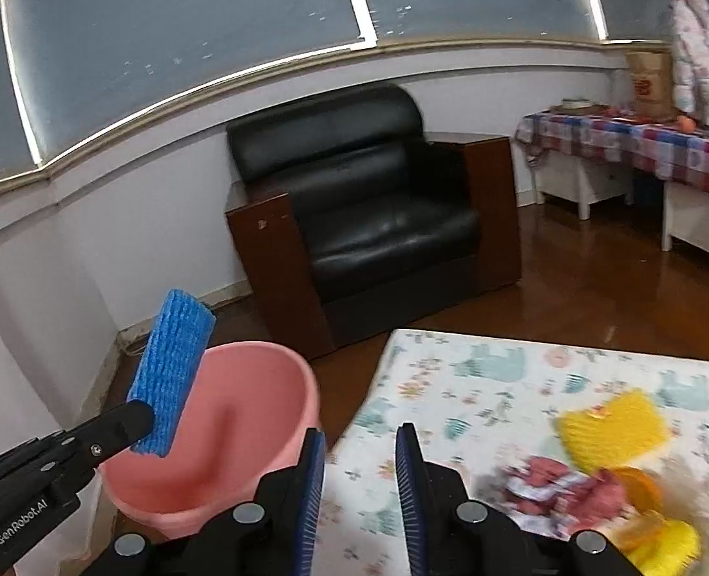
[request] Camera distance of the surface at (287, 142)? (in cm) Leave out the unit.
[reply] 148.9
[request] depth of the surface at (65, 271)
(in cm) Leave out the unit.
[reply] 139.1
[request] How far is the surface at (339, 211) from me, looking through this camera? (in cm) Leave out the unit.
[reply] 144.8
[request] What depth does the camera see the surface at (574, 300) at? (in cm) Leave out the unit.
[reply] 122.9
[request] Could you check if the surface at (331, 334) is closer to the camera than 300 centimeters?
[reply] Yes
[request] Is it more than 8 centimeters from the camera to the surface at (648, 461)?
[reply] Yes
